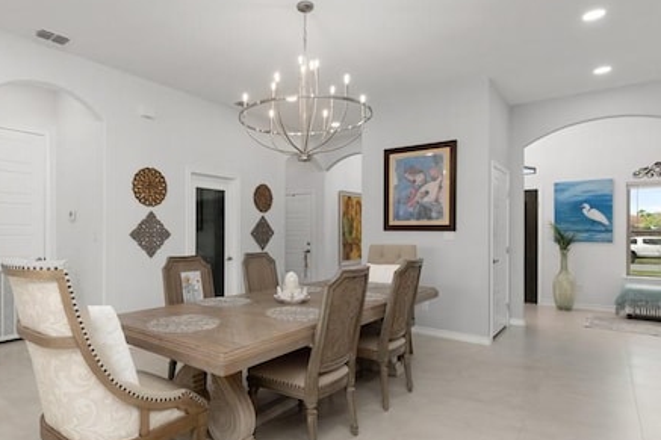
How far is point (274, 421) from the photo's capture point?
272 centimetres

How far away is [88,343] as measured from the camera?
4.68 feet

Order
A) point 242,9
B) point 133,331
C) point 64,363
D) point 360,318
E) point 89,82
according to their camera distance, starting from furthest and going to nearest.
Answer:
point 89,82, point 242,9, point 360,318, point 133,331, point 64,363

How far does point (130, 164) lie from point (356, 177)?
4868mm

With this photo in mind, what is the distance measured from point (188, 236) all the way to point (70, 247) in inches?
52.8

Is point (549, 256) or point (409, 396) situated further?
point (549, 256)

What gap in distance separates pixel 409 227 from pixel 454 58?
1927 mm

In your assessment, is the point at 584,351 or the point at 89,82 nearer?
the point at 89,82

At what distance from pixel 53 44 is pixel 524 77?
4.69 metres

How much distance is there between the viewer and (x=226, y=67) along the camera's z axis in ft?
14.0

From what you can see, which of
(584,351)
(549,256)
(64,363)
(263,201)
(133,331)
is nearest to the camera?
(64,363)

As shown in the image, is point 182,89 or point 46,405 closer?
point 46,405

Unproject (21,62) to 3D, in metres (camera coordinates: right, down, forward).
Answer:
(-2.68, -1.36, 3.39)

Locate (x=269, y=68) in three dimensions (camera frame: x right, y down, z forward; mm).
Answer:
(-651, -1558, 4391)

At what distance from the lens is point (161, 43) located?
366 cm

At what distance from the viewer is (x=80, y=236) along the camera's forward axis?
4385mm

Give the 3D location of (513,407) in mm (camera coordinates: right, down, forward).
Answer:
(1246, 1314, 3143)

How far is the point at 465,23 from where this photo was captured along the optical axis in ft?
11.8

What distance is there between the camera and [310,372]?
226 centimetres

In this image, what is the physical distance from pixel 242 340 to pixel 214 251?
363 centimetres

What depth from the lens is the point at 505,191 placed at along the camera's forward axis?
5.71m

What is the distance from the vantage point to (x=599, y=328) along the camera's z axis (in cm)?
580

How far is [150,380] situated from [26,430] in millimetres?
1129
